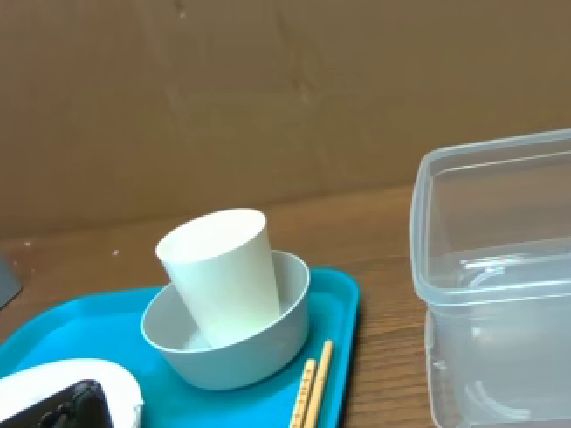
Question: Is the spot at x=96, y=339 further away from the camera than the spot at x=81, y=62?
a: No
b: Yes
Answer: a: No

Question: I'm wondering how far the spot at x=393, y=310 is from the spot at x=96, y=339.
a: 25 cm
b: 15 cm
Answer: a: 25 cm

Question: Depth to the spot at x=68, y=100, please.
a: 119 cm
b: 40 cm
c: 69 cm
d: 23 cm
Answer: c: 69 cm

Question: How far from the camera would you say the spot at x=222, y=231 is?
a: 42 cm
b: 214 cm
c: 125 cm
d: 72 cm
Answer: a: 42 cm

